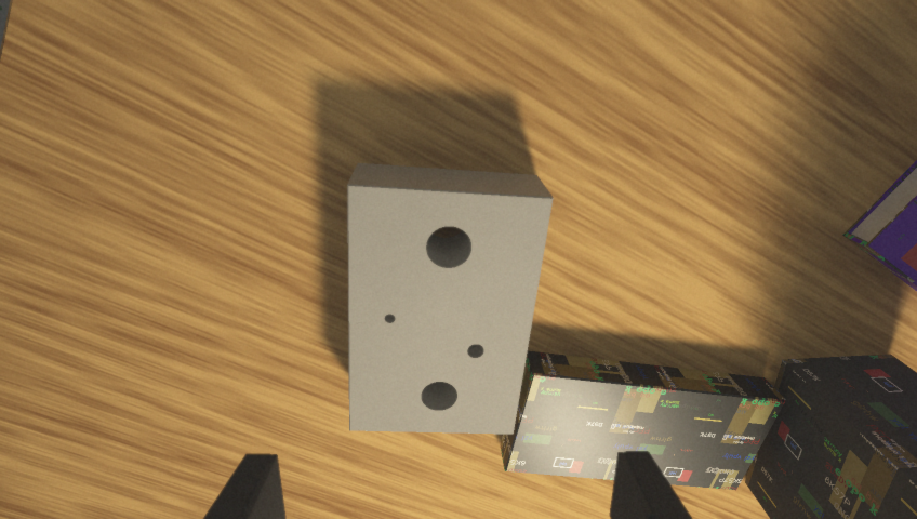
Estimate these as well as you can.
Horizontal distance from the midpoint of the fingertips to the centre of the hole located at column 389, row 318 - 0.021 m
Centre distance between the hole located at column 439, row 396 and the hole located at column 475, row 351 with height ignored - 0.028 m
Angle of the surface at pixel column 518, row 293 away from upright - 90°
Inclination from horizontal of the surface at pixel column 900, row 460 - 90°
